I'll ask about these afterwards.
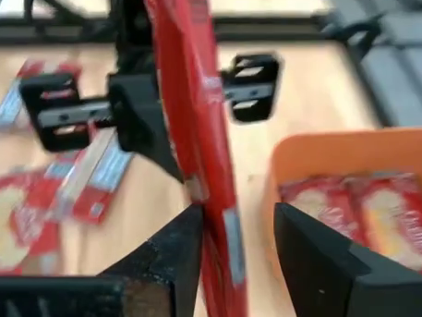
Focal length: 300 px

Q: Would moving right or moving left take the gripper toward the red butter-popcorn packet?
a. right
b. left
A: b. left
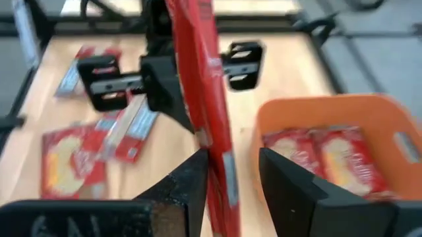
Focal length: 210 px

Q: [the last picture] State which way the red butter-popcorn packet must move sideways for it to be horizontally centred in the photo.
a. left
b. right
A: b. right
